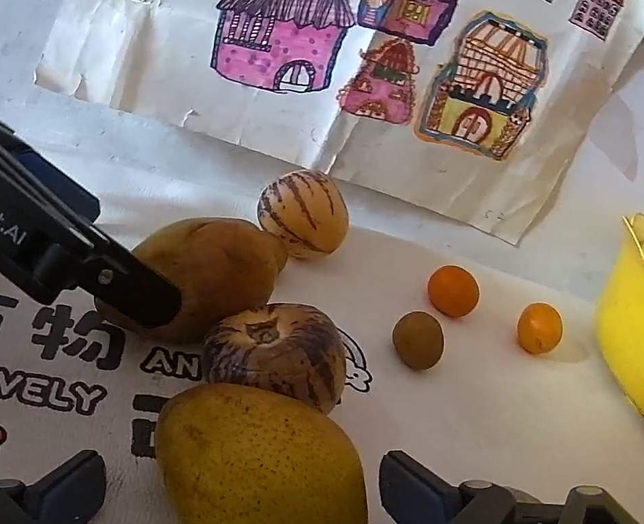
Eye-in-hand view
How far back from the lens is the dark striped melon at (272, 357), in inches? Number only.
6.6
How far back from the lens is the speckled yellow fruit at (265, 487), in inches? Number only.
4.1
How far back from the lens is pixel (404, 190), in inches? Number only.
14.1
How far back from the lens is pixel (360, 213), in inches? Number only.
14.5
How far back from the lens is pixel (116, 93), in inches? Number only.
10.8
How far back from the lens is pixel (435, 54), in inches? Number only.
12.0
